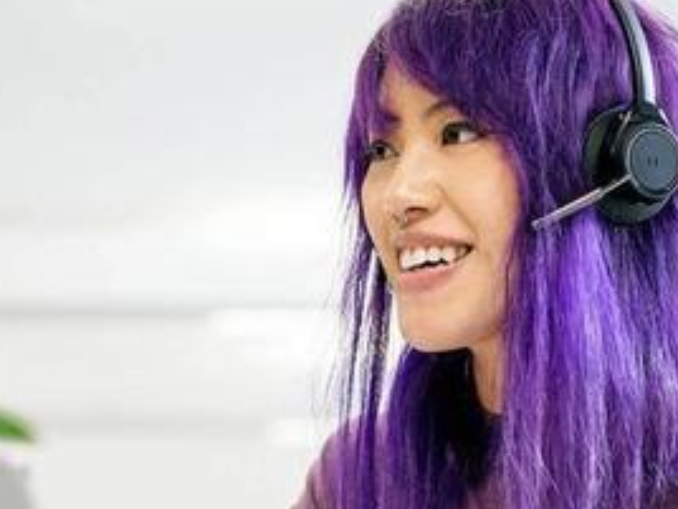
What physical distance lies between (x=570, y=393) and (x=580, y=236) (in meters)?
0.10

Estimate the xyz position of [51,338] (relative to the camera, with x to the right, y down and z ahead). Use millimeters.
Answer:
(-1163, 338, 9908)

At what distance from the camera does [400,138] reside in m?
1.57

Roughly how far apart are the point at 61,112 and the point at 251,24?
0.96m

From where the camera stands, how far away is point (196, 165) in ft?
24.8

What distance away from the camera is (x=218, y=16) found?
20.2 feet

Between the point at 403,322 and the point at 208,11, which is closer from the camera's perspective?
the point at 403,322

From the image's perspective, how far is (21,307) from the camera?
364 inches

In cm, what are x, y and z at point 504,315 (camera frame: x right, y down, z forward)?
(10, 4, 153)

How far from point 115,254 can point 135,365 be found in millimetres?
1930

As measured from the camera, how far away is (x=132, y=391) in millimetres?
11134

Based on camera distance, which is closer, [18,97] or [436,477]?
[436,477]

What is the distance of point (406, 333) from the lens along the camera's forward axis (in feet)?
5.03

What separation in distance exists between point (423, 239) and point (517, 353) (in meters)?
0.10

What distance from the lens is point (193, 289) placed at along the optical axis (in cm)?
915

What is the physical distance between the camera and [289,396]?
36.4 ft

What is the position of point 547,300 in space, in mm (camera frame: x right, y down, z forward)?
(125, 28, 1493)

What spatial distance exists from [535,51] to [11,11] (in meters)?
4.69

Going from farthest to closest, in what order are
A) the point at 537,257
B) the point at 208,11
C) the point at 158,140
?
the point at 158,140, the point at 208,11, the point at 537,257

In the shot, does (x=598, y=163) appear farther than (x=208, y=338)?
No

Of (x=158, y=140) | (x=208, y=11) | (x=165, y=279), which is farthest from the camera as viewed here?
(x=165, y=279)

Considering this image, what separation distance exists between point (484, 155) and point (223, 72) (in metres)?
5.09

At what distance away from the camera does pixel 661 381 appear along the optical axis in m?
1.51
